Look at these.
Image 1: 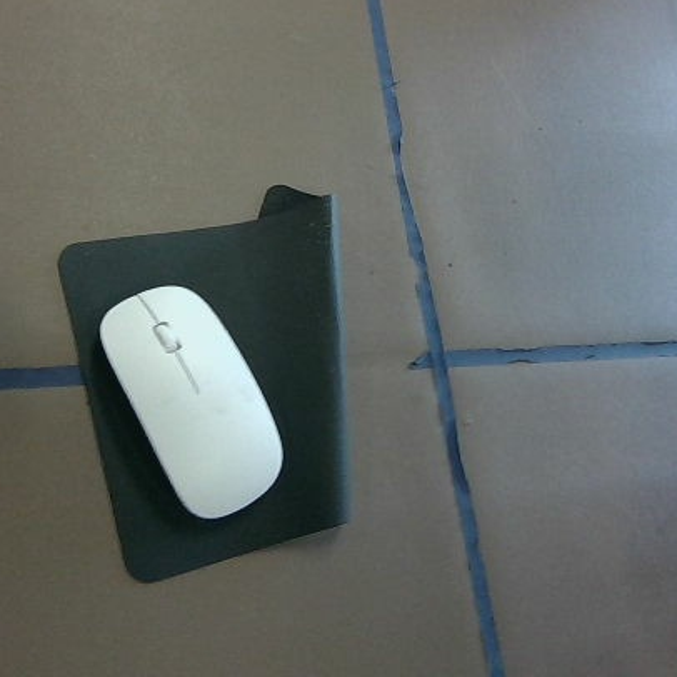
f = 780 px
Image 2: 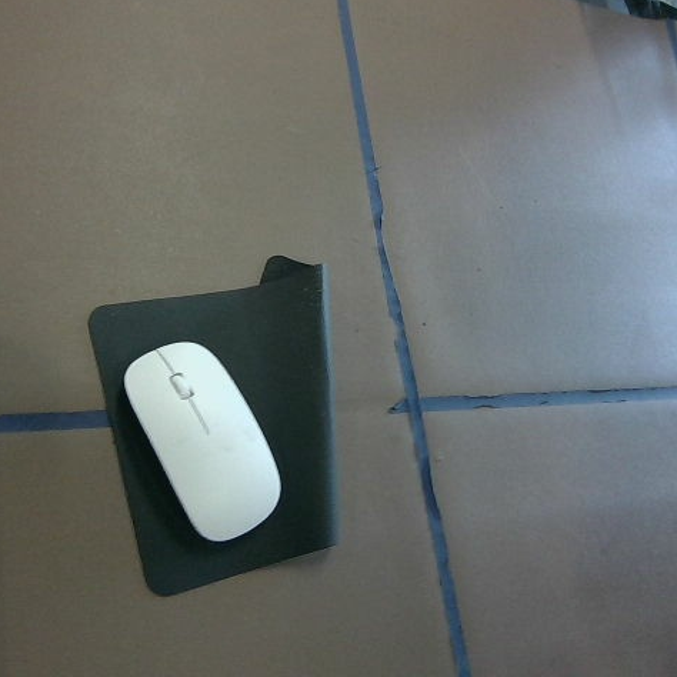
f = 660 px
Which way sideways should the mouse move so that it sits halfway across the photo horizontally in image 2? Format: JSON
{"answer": "right"}

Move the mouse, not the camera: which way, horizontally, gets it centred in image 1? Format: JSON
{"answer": "right"}

